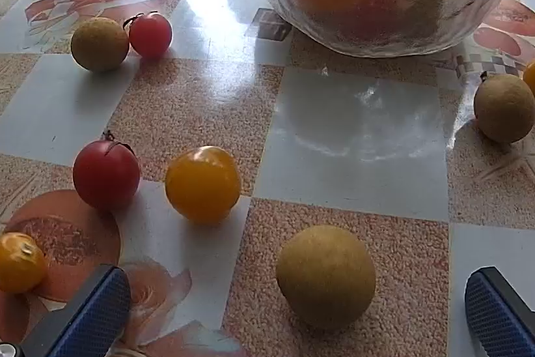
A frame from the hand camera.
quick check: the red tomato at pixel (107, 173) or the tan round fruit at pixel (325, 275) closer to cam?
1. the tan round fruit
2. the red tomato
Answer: 1.
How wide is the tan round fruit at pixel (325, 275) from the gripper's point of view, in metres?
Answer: 0.024 metres
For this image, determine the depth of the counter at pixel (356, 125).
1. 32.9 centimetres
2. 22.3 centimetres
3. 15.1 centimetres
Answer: 3.
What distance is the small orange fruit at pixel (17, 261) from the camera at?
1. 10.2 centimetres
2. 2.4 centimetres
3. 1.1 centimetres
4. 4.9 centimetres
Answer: 1.
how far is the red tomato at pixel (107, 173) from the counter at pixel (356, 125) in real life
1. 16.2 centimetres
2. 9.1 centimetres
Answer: 2.
